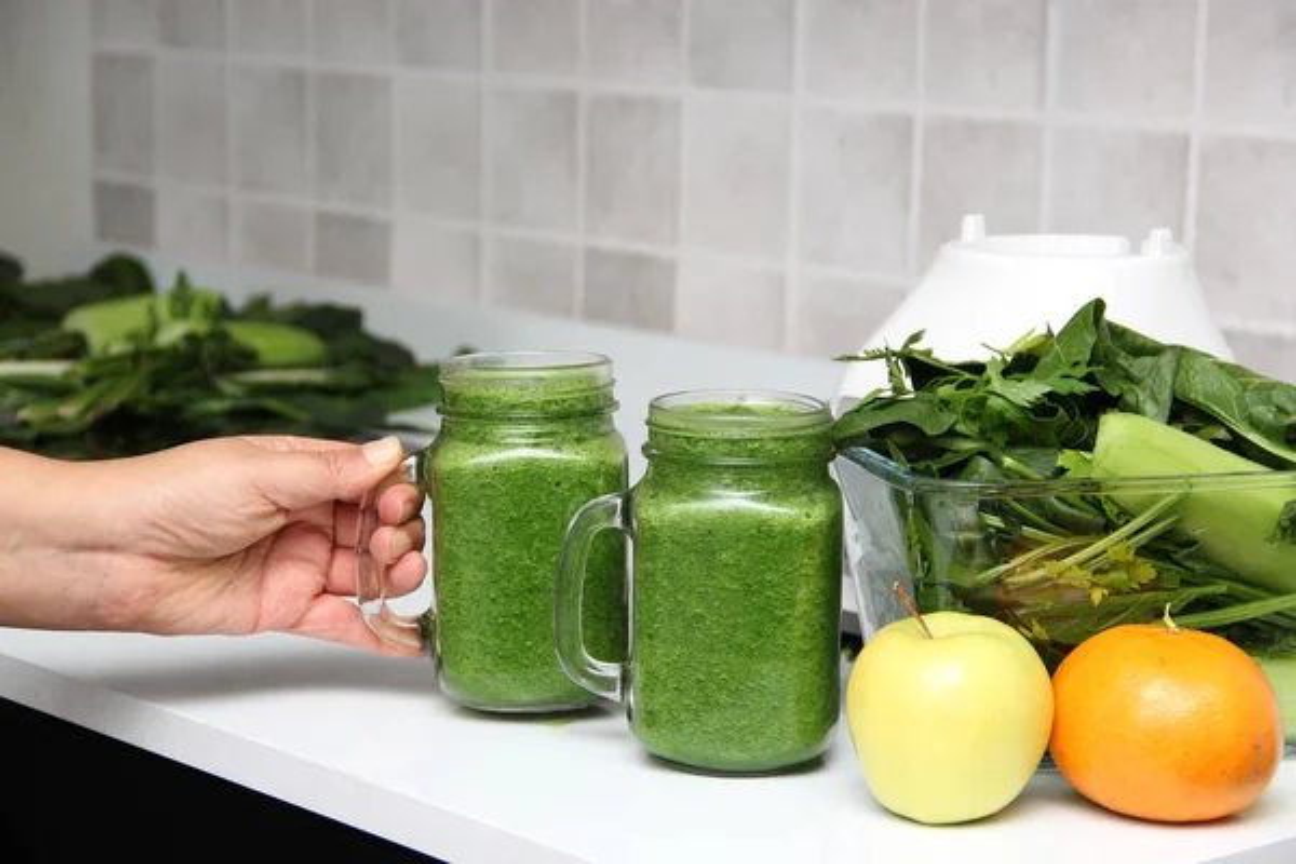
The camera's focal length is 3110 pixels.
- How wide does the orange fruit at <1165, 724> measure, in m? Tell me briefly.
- For the orange fruit at <1165, 724>, the width is 0.078 metres.
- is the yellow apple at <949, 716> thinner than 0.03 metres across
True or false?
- False
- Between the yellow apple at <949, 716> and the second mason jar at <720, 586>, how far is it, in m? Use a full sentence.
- The estimated distance from the yellow apple at <949, 716> to the second mason jar at <720, 586> is 0.099 metres.
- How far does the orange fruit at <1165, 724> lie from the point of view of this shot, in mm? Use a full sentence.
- From where the picture was taken, the orange fruit at <1165, 724> is about 1030 millimetres away.
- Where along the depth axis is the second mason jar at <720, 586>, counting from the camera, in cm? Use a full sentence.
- The second mason jar at <720, 586> lies at roughly 107.4 centimetres from the camera.
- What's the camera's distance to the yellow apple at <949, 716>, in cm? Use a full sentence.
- Relative to the camera, the yellow apple at <949, 716> sits at a depth of 102.2 centimetres.
